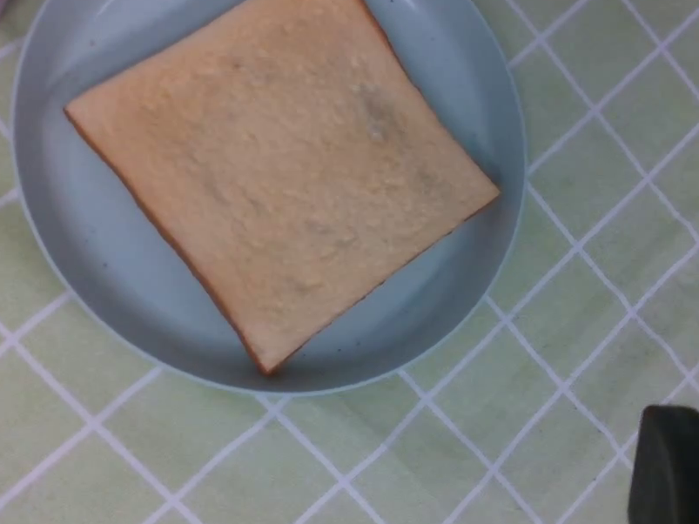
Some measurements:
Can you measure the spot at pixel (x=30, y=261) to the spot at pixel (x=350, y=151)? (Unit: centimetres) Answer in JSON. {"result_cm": 12.1}
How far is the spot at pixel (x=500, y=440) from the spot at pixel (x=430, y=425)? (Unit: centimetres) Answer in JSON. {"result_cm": 3.2}
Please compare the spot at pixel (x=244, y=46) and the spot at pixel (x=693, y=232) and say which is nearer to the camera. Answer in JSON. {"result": "spot at pixel (x=244, y=46)"}
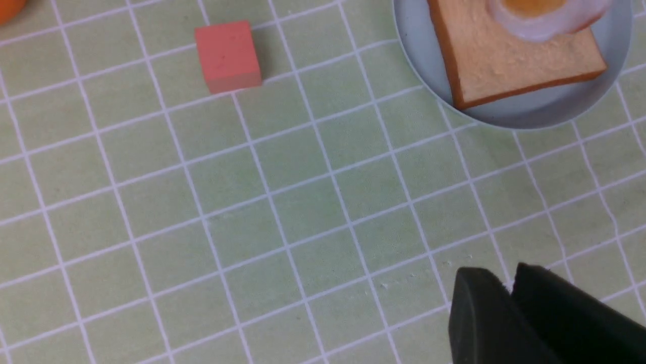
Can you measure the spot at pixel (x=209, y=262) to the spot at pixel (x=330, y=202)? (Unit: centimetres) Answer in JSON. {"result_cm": 9.3}
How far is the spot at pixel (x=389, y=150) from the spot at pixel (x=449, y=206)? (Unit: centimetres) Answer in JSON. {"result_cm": 6.1}
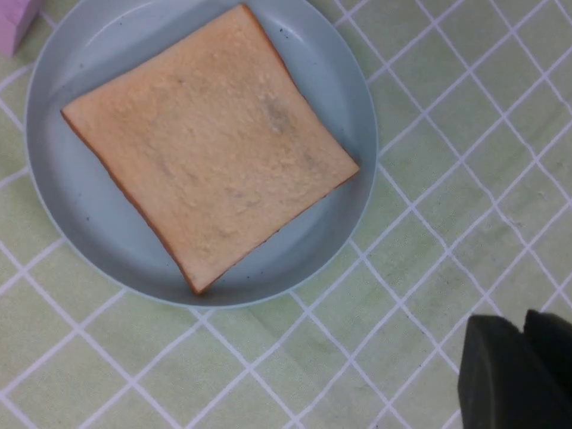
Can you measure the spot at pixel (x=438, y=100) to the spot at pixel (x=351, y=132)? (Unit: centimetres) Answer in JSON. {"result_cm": 7.4}
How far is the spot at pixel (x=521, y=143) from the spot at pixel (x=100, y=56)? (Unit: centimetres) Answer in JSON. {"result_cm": 28.2}
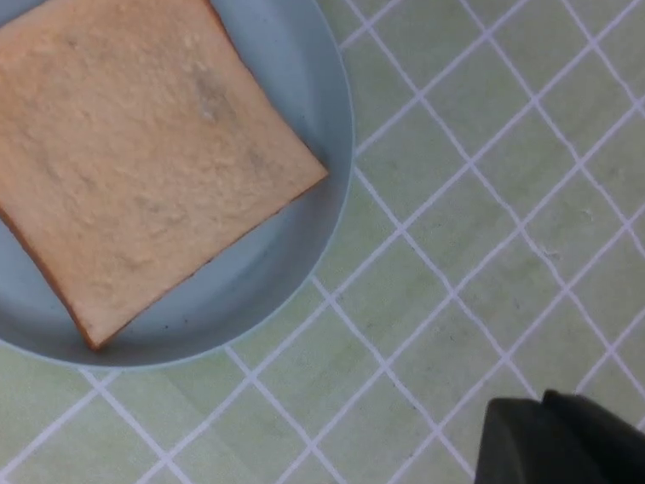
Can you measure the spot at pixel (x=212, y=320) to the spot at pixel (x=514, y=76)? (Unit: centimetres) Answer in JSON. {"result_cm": 19.6}
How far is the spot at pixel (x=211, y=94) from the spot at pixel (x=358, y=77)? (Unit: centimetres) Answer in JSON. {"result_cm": 7.9}
